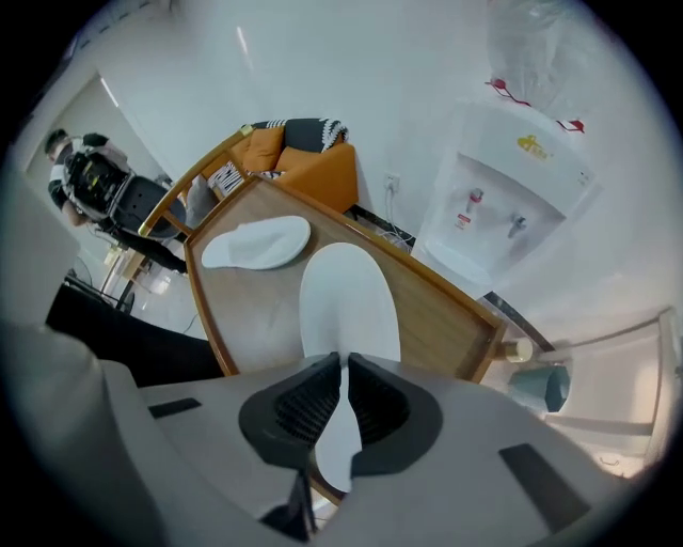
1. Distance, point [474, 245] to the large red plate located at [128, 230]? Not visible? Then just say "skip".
skip
2. Point to the orange sofa. Not visible? Then just say "skip".
[311, 166]
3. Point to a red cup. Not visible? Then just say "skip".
skip
